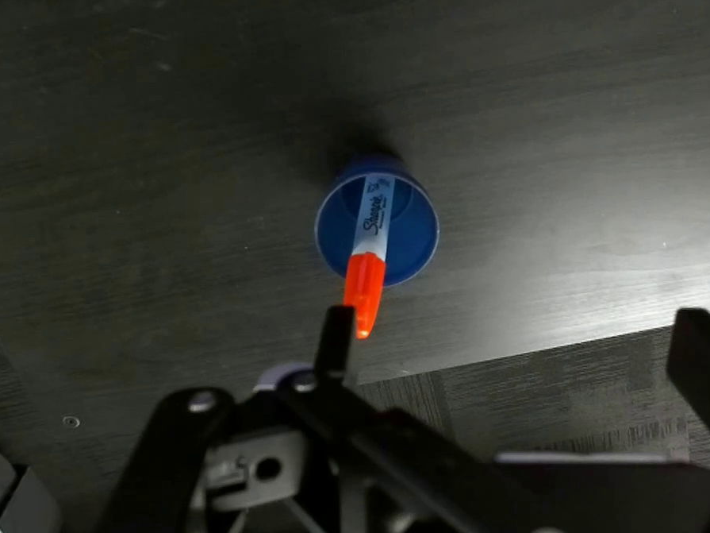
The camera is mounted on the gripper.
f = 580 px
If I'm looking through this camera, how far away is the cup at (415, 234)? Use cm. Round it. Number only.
39
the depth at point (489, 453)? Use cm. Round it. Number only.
154
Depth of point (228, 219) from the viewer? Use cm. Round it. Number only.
44
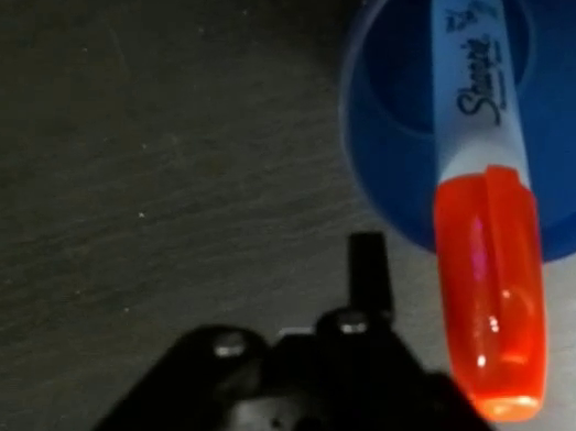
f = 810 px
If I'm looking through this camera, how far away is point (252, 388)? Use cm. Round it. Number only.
11
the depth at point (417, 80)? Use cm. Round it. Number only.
24
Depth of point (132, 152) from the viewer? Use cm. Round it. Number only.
25
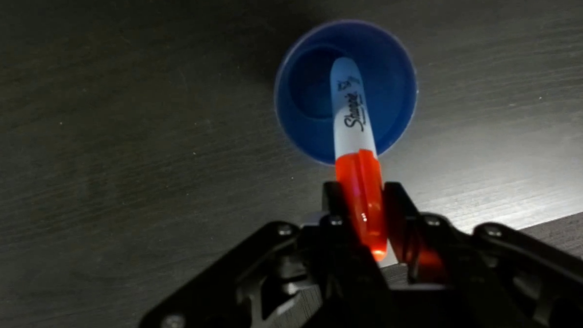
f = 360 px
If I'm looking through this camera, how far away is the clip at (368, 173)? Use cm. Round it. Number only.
16
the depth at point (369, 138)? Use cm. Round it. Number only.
18
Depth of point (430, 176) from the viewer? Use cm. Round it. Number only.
29
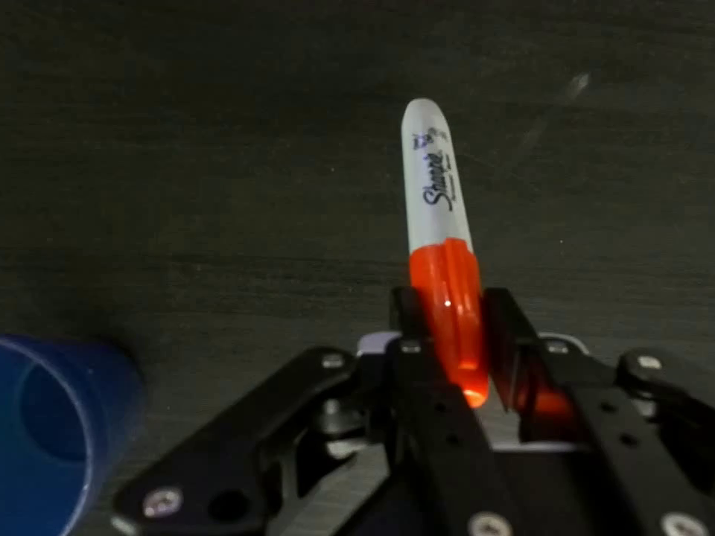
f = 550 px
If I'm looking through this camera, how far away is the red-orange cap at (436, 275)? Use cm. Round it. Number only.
17
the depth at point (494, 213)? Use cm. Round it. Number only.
26
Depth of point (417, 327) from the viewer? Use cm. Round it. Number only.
14
